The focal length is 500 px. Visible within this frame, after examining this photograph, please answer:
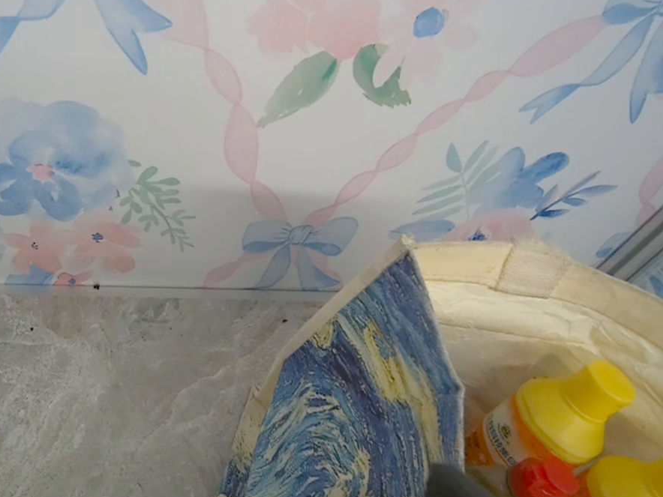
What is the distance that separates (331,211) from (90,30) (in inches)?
13.37

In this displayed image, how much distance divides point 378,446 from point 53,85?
353 mm

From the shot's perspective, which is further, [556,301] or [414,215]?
[414,215]

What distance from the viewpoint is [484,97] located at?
1.891 feet

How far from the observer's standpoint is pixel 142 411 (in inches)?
18.41

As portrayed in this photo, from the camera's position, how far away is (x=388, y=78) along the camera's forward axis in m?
0.512

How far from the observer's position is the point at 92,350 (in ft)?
1.572

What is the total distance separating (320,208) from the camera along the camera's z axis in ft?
1.990

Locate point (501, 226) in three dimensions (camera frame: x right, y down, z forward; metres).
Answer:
(0.208, -0.031, 0.749)

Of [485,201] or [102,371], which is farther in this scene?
[485,201]

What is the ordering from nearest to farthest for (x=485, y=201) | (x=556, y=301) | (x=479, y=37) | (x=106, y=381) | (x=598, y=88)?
(x=556, y=301) < (x=106, y=381) < (x=479, y=37) < (x=598, y=88) < (x=485, y=201)

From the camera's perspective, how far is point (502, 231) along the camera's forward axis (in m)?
0.762

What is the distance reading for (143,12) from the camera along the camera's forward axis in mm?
367

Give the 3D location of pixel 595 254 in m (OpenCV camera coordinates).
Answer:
(0.364, 0.002, 0.882)

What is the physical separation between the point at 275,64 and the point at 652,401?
35.0 cm

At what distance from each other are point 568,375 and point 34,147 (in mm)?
459

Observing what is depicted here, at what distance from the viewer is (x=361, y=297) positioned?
36.0cm

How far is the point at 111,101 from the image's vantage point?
0.407 m

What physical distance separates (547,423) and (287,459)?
0.581 feet

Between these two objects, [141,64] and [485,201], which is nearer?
[141,64]

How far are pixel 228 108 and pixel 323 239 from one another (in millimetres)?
230

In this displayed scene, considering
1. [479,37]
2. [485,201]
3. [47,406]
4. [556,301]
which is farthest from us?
[485,201]

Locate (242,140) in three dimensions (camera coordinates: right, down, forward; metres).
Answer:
(-0.089, -0.101, 0.494)
